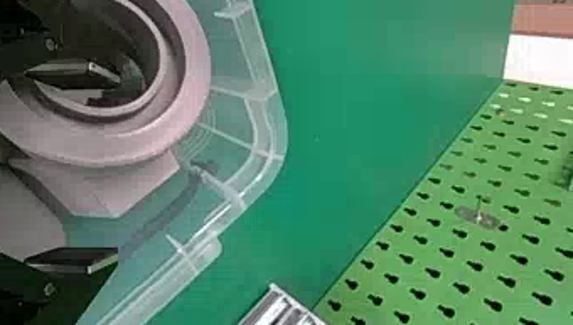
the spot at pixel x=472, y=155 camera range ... 80.3 centimetres.
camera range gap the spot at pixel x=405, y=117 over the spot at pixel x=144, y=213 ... 42.8 centimetres.
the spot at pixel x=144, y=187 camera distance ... 22.0 centimetres.
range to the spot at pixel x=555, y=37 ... 127.7 centimetres.
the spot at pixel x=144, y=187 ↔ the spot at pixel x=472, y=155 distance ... 76.4 centimetres.
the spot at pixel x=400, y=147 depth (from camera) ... 67.3 centimetres.
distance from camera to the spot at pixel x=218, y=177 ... 22.9 centimetres.
